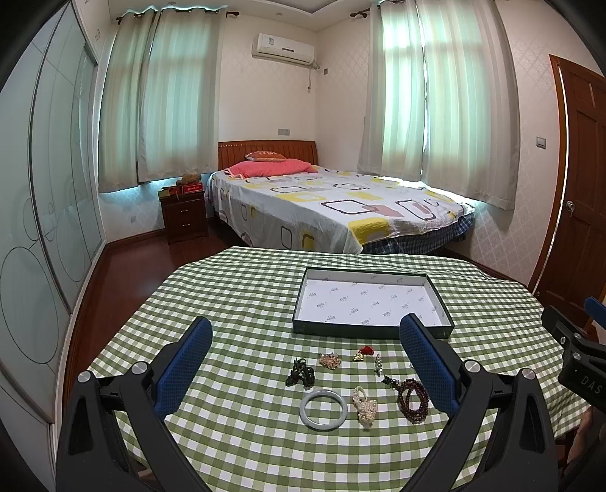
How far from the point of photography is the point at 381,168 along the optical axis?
83.53 inches

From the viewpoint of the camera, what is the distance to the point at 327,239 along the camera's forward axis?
91.0 centimetres

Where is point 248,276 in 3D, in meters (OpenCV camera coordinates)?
(-0.159, 0.064, 0.621)

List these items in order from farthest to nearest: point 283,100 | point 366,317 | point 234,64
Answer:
point 283,100
point 234,64
point 366,317

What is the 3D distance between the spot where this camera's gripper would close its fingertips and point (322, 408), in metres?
0.248

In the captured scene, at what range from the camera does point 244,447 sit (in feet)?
0.714

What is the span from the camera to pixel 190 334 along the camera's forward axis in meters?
0.092

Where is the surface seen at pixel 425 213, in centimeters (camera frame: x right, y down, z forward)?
(70.7, -23.6, 123.9)

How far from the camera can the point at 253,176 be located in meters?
2.115

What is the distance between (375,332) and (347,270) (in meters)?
0.217

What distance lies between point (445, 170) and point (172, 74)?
2.842m

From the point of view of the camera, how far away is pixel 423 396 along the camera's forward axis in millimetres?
284

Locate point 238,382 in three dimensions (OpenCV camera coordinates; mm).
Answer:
(-109, 208, 321)

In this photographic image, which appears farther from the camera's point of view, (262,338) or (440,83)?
(440,83)

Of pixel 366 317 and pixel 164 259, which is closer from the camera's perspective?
pixel 366 317

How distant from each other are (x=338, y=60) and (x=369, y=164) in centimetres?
157.8

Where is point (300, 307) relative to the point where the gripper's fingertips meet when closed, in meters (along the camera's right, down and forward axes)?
(-0.013, 0.082, 0.366)

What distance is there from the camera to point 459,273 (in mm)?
674

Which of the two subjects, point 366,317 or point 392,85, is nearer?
point 366,317

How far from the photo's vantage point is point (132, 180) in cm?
175.8

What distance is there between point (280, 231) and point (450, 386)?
3.774 ft

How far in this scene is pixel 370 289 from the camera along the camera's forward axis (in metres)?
0.571

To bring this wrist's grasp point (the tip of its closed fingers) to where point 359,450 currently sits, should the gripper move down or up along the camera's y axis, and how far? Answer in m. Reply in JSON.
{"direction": "down", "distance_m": 0.225}

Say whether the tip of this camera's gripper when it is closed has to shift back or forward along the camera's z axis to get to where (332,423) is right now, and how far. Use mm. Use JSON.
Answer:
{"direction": "forward", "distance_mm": 128}

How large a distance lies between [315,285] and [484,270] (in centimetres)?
181.3

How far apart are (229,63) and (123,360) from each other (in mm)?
2999

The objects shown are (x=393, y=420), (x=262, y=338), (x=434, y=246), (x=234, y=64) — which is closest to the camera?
(x=393, y=420)
